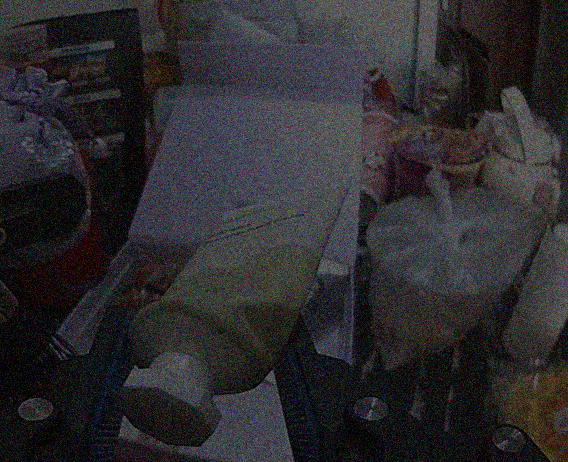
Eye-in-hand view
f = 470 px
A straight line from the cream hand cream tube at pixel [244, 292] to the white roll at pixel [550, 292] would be 0.354 m long.
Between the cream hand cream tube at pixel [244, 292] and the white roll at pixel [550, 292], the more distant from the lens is the white roll.
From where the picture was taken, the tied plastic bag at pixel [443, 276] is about 0.368 m away.
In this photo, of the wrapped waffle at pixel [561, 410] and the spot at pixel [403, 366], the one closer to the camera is the wrapped waffle at pixel [561, 410].
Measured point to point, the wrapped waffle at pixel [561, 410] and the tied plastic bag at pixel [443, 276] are 0.148 m apart.
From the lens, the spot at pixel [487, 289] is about 0.361 m away.
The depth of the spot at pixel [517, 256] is 0.377 m.
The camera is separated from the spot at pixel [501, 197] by 0.416 m.
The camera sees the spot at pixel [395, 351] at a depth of 0.401 m.
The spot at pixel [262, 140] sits 0.505 m from the camera.
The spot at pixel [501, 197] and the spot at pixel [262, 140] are 0.258 m apart.
